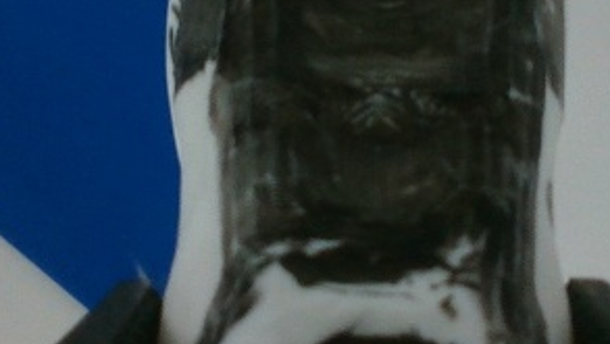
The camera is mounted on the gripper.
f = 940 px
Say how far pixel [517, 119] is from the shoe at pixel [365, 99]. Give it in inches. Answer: About 7 inches.
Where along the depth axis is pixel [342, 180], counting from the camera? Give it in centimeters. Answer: Around 8 centimeters.
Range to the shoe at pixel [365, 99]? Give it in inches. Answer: 3 inches or so.
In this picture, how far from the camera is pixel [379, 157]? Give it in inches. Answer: Roughly 3 inches.
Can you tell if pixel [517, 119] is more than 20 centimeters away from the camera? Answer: Yep
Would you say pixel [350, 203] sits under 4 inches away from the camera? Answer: Yep
